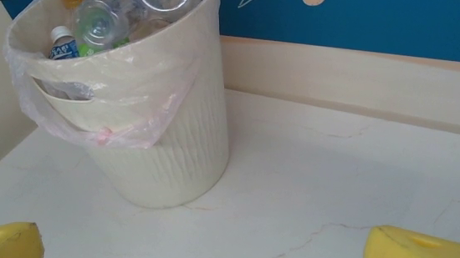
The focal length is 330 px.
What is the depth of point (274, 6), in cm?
54.0
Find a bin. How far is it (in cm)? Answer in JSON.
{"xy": [174, 149], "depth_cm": 42.2}
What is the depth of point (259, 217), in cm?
48.4
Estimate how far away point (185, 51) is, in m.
0.34
